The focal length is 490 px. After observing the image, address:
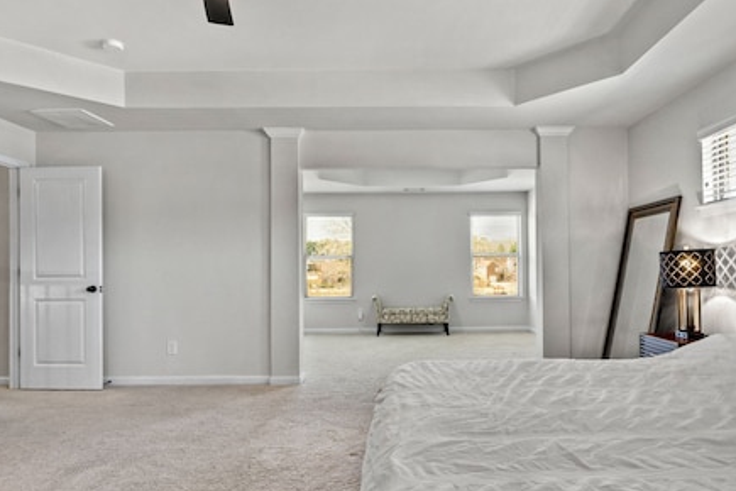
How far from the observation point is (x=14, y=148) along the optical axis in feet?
15.4

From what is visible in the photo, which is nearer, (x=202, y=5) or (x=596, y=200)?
(x=202, y=5)

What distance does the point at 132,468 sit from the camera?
108 inches

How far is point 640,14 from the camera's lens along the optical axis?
2916mm

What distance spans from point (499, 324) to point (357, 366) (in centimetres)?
335

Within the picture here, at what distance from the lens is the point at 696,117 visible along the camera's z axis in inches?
134

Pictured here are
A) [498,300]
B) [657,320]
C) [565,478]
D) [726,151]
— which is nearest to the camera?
[565,478]

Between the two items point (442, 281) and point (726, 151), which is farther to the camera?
point (442, 281)

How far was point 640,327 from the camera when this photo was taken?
3931mm

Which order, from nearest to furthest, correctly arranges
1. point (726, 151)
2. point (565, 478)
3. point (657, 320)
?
point (565, 478) → point (726, 151) → point (657, 320)

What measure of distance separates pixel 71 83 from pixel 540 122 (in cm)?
380

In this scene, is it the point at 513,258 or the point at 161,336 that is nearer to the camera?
the point at 161,336

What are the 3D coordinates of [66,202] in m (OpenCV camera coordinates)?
(-2.71, -0.38, 4.74)

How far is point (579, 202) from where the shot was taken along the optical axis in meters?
4.47

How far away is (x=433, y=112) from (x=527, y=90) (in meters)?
0.77

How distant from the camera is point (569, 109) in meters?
3.98

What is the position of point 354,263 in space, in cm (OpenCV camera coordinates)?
(-19, 31, 815)

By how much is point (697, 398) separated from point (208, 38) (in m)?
3.57

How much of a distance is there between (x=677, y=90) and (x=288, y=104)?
302 cm

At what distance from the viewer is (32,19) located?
3328 mm

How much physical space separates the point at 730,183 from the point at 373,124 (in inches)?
111

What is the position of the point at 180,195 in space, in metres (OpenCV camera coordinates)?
(-1.75, -0.46, 4.83)

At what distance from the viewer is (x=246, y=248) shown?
4.78m
